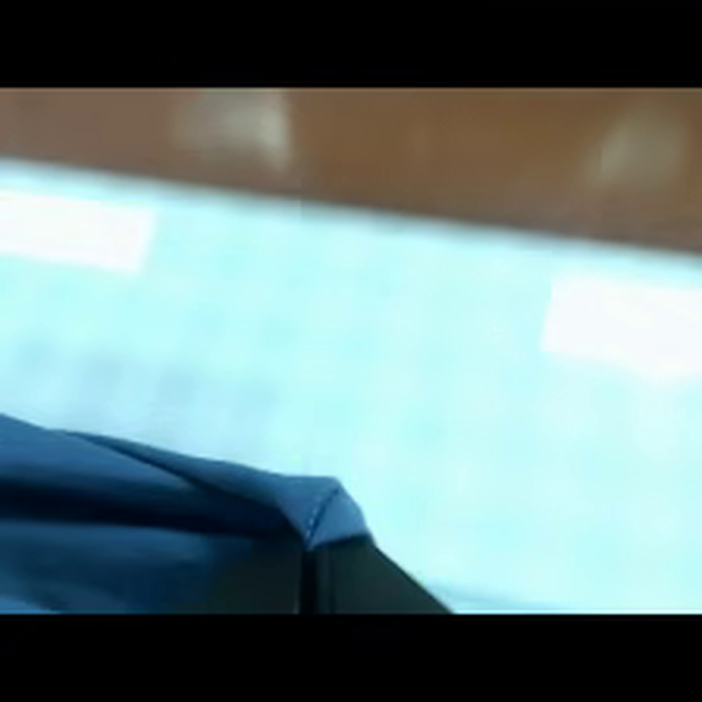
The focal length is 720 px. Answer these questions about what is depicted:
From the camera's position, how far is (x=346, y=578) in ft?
0.489

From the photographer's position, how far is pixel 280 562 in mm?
155

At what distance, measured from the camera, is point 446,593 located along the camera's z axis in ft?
1.809
